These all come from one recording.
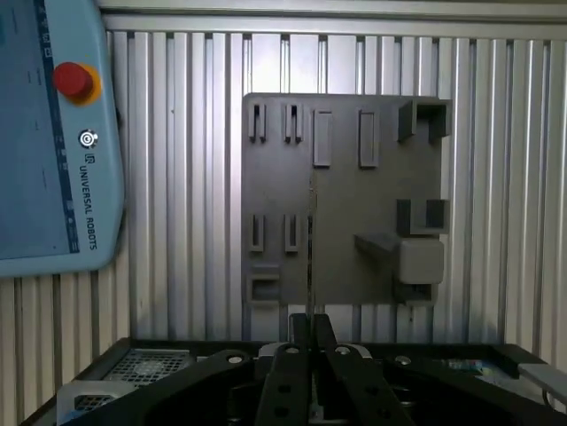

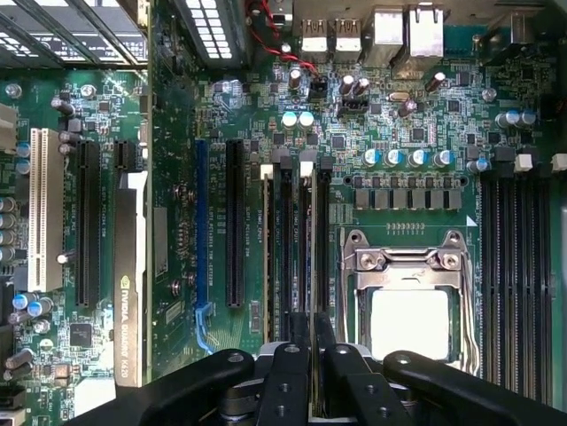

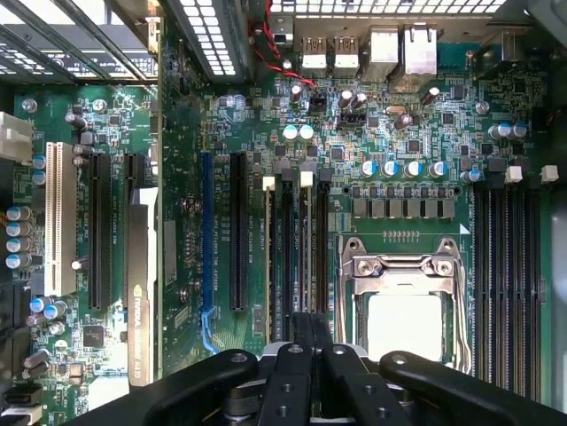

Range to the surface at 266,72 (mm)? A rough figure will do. About 207 mm.
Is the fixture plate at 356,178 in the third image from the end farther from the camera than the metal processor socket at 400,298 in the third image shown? Yep.
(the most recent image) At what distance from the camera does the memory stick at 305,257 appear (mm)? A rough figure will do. About 202 mm.
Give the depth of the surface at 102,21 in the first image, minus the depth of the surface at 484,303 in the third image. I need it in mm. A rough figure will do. 116 mm.
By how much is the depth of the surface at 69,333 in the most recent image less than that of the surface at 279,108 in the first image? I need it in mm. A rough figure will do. 150 mm.
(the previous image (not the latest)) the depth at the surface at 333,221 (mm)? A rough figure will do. About 196 mm.
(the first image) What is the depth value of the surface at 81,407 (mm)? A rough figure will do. About 222 mm.
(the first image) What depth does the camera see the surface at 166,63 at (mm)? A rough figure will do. About 360 mm.
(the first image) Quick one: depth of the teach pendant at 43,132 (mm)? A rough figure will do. About 323 mm.
